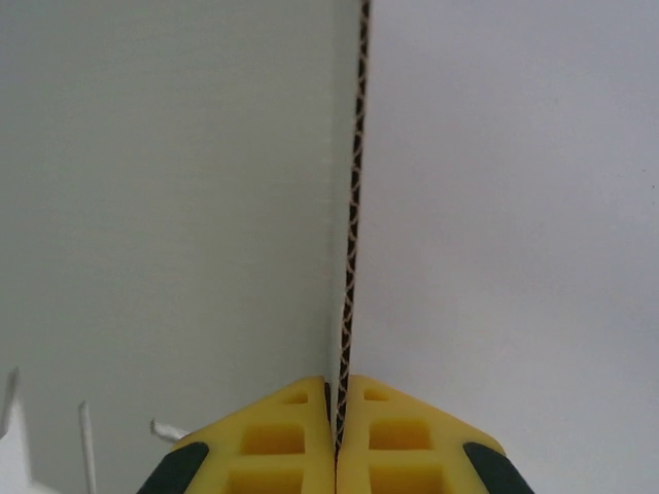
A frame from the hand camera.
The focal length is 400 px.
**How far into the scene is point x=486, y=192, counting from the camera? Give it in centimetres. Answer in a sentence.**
Measured from the camera, point x=486, y=192 is 20.8 centimetres away.

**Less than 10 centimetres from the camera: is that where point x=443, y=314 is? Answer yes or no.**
no

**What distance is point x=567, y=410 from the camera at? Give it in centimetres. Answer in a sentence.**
Point x=567, y=410 is at a depth of 19.9 centimetres.

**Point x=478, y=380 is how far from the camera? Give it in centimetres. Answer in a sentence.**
Measured from the camera, point x=478, y=380 is 20.1 centimetres away.

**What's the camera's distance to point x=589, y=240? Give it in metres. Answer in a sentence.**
Point x=589, y=240 has a depth from the camera of 0.205 metres.

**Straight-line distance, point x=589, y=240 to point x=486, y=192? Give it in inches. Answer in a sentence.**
Point x=589, y=240 and point x=486, y=192 are 2.3 inches apart.

